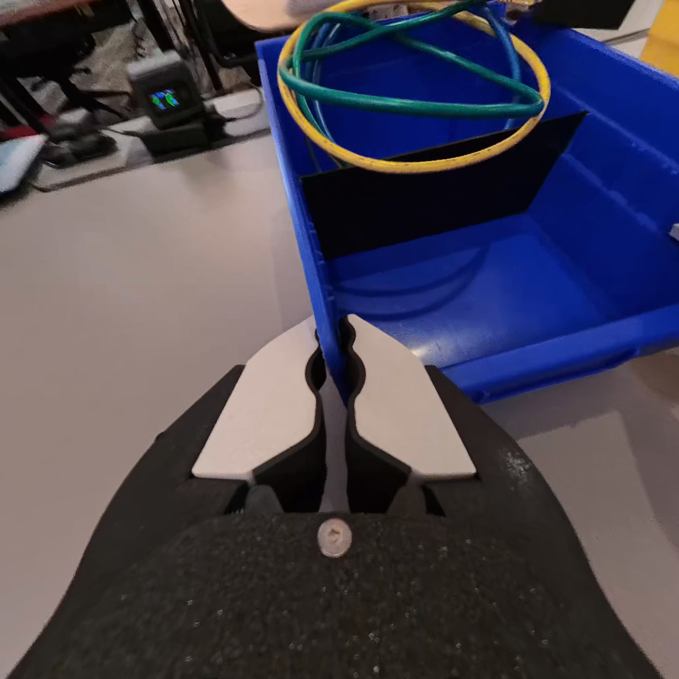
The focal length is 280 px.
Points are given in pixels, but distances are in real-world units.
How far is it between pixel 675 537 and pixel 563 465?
2.02 inches

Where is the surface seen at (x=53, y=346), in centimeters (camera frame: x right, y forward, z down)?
(-26.5, 26.4, 0.6)

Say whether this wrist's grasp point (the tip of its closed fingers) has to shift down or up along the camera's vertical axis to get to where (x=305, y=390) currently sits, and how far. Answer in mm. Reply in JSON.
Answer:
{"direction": "down", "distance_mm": 25}

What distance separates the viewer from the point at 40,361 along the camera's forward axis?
0.256m

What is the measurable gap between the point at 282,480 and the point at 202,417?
28 mm

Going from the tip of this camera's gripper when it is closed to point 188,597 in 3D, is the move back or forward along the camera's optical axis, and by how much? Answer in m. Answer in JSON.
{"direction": "back", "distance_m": 0.101}

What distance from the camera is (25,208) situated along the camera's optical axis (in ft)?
1.311

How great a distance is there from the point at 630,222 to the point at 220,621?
271mm

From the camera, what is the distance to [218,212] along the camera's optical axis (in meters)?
0.333

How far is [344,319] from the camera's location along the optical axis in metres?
0.118

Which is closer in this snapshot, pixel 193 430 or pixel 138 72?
pixel 193 430

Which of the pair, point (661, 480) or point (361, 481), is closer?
point (361, 481)

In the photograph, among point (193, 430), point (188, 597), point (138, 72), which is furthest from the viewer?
point (138, 72)

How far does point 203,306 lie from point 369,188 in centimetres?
17.6

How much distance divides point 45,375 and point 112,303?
8.0cm

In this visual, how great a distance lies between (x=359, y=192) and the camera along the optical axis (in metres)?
0.197

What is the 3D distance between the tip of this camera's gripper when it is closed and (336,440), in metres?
0.088

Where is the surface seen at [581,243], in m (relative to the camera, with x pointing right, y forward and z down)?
(0.182, 0.214, -0.072)

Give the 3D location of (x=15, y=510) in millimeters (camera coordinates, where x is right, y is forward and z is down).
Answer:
(-219, 193, 116)

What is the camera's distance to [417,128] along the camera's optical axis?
0.277 meters

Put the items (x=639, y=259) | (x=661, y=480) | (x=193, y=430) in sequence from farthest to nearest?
(x=639, y=259) → (x=661, y=480) → (x=193, y=430)

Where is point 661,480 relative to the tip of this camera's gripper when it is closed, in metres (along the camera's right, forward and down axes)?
(0.174, 0.010, 0.086)

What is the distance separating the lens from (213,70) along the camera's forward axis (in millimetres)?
1850

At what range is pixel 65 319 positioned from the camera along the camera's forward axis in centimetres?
27.9

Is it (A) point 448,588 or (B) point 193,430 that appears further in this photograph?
(B) point 193,430

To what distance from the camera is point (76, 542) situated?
0.583 feet
